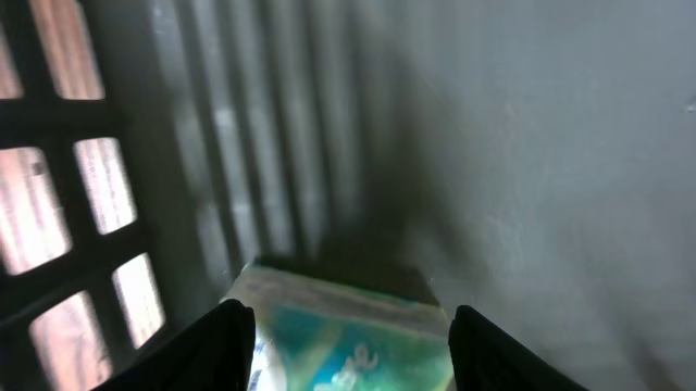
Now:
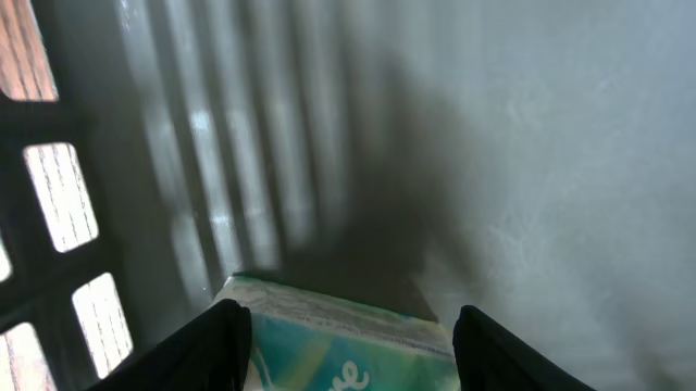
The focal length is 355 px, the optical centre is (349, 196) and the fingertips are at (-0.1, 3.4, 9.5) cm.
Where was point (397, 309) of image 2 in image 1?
[401, 294]
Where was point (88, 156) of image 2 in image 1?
[127, 150]
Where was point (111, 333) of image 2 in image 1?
[146, 307]
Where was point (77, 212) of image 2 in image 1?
[119, 199]
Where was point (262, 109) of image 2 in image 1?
[280, 107]
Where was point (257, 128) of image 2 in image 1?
[275, 125]
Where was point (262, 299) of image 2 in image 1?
[276, 289]
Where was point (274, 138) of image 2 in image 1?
[291, 135]
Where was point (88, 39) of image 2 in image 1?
[126, 44]
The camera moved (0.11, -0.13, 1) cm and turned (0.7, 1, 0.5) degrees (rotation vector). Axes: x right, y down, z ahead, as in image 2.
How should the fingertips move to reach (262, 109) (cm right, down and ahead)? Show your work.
In image 1: (280, 107)
Lens distortion: small
With the camera's turn undone = (280, 107) rotated by (-0.7, -1, -0.5) degrees = (273, 112)
Parallax in x = 273 − 262 = 11 px
Pixels from centre = 273 − 349 = -76 px
Depth = (focal length × move right − pixels from centre × move ahead) ÷ parallax = (355 × 0.11 − (-76) × 1) ÷ 11 = (39.05 − (-76)) ÷ 11 = 115.05 ÷ 11 = 10.5 cm
Right of the camera = (x − centre x) × depth ÷ focal length = (262 − 349) × 10.5 ÷ 355 = -2.6 cm
Down from the camera = (y − centre y) × depth ÷ focal length = (109 − 196) × 10.5 ÷ 355 = -2.6 cm
Offset = (right, down, depth) − fingertips = (-2.6, -2.6, 10.5) − (-0.1, 3.4, 9.5) = (-2.5, -6.0, 1.0) cm
Between the fingers? no
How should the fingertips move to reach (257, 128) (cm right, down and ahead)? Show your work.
In image 1: (275, 125)
Lens distortion: small
With the camera's turn undone = (275, 125) rotated by (-0.7, -1, -0.5) degrees = (268, 130)
Parallax in x = 268 − 257 = 11 px
Pixels from centre = 268 − 349 = -81 px
Depth = (focal length × move right − pixels from centre × move ahead) ÷ parallax = (355 × 0.11 − (-81) × 1) ÷ 11 = (39.05 − (-81)) ÷ 11 = 120.05 ÷ 11 = 10.9 cm
Right of the camera = (x − centre x) × depth ÷ focal length = (257 − 349) × 10.9 ÷ 355 = -2.8 cm
Down from the camera = (y − centre y) × depth ÷ focal length = (128 − 196) × 10.9 ÷ 355 = -2.1 cm
Offset = (right, down, depth) − fingertips = (-2.8, -2.1, 10.9) − (-0.1, 3.4, 9.5) = (-2.7, -5.5, 1.4) cm
Between the fingers? no
